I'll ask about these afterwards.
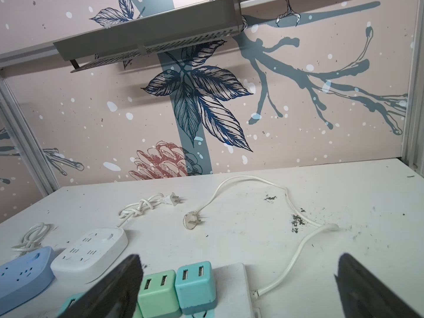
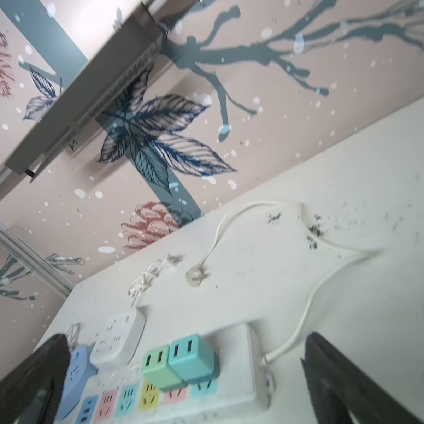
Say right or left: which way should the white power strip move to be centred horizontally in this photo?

right

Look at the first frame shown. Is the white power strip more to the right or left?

left

